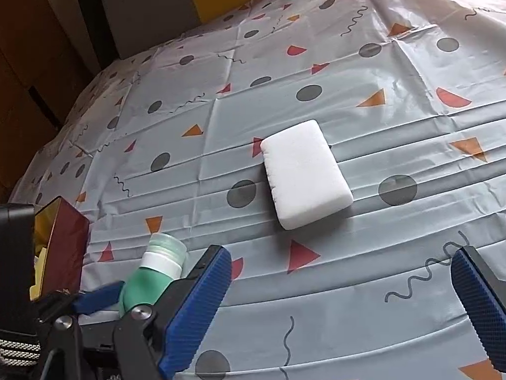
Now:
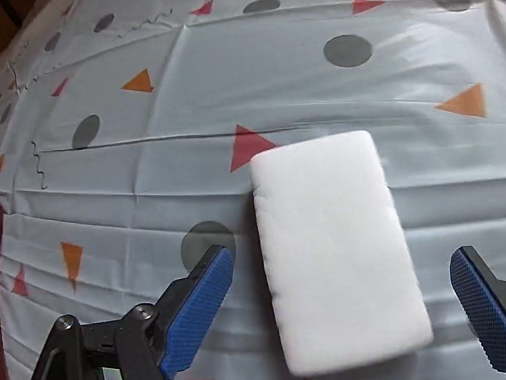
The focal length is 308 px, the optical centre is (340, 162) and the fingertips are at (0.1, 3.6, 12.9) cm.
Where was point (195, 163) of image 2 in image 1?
[233, 158]
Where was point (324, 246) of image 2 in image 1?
[294, 164]
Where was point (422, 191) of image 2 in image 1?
[348, 144]
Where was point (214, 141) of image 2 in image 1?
[242, 147]
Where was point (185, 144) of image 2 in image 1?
[226, 152]
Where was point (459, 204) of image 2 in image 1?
[370, 145]
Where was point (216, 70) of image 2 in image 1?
[239, 117]
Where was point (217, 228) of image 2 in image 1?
[247, 182]
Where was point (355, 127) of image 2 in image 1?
[310, 120]
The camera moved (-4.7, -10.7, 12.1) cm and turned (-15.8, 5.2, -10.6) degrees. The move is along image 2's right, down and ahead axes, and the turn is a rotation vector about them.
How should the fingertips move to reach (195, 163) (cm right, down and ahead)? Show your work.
Match in image 1: (233, 158)
Lens distortion: large, but it mostly cancels out here
Without the rotation = (233, 158) rotated by (15.8, -5.2, 10.6) degrees = (205, 44)
Disparity in y = 44 - 163 = -119 px
Pixels from centre = 44 - 162 = -118 px
Depth = (focal length · move down - pixels from centre · move ahead) / disparity = (308 · (-10.7) - (-118) · 12.1) / (-119) = (-3295.6 - (-1427.8)) / (-119) = -1867.8 / (-119) = 15.7 cm
Right of the camera ≈ -8.1 cm
Down from the camera ≈ 0.1 cm
From the fingertips = (right, down, depth) - fingertips = (-8.1, 0.1, 15.7) - (0.1, 3.6, 12.9) = (-8.2, -3.5, 2.8) cm
Between the fingers? no
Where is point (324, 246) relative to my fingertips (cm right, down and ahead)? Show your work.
Match in image 1: (294, 164)
Lens distortion: small
Without the rotation = (294, 164) rotated by (15.8, -5.2, 10.6) degrees = (271, 65)
Disparity in y = 65 - 246 = -181 px
Pixels from centre = 65 - 162 = -97 px
Depth = (focal length · move down - pixels from centre · move ahead) / disparity = (308 · (-10.7) - (-97) · 12.1) / (-181) = (-3295.6 - (-1173.7)) / (-181) = -2121.9 / (-181) = 11.7 cm
Right of the camera = (x - centre x) · depth / focal length = (324 - 340) · 11.7 / 308 = -0.6 cm
Down from the camera = (y - centre y) · depth / focal length = (246 - 162) · 11.7 / 308 = 3.2 cm
From the fingertips = (right, down, depth) - fingertips = (-0.6, 3.2, 11.7) - (0.1, 3.6, 12.9) = (-0.7, -0.4, -1.2) cm
Between the fingers? yes
